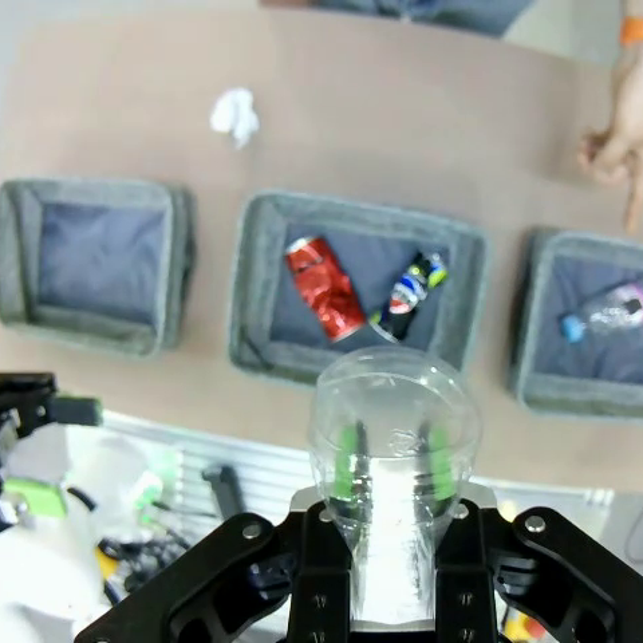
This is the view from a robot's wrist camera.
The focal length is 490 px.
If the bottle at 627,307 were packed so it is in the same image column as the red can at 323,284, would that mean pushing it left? yes
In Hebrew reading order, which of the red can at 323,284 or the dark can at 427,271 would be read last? the red can
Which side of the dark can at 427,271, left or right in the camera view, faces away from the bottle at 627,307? left
